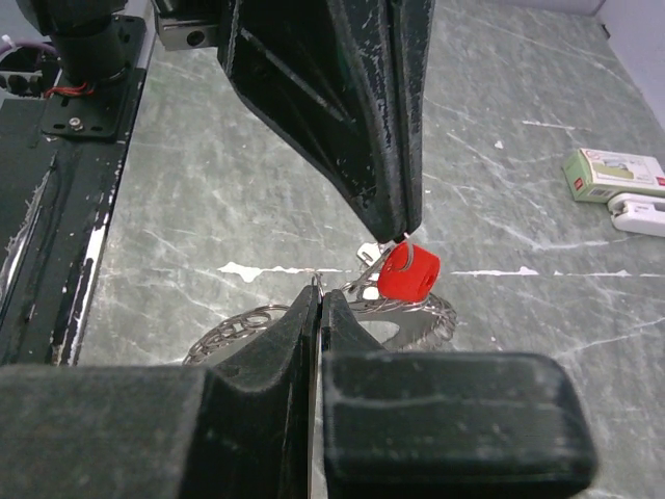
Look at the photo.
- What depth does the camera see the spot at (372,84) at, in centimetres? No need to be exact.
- Approx. 11 cm
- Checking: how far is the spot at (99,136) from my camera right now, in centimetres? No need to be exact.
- Approx. 41 cm
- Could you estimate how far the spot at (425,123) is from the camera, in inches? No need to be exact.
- Approx. 20 in
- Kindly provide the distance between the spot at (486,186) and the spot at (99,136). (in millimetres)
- Approx. 426 mm
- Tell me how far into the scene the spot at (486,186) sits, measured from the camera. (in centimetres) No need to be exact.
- Approx. 48 cm
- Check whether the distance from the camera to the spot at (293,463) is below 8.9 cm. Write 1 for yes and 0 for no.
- 1
